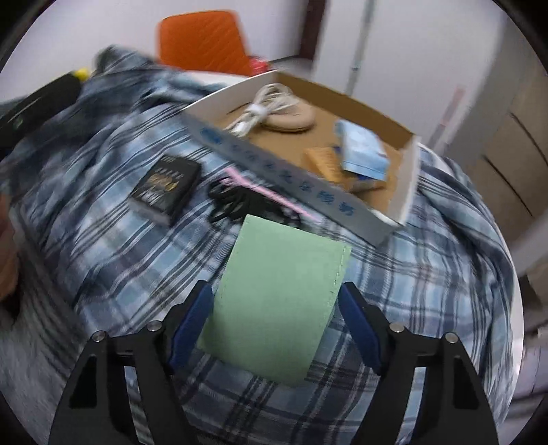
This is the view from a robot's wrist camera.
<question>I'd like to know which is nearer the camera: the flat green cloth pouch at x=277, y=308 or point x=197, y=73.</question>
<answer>The flat green cloth pouch at x=277, y=308.</answer>
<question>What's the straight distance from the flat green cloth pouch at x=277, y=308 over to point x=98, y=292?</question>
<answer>14.1cm.</answer>
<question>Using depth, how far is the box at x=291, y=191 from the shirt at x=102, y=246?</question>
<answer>17.9cm.</answer>
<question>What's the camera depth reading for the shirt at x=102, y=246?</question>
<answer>13.8cm.</answer>
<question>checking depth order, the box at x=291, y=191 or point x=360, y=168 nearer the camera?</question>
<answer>Point x=360, y=168.</answer>
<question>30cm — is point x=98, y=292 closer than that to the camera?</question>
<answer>Yes.</answer>
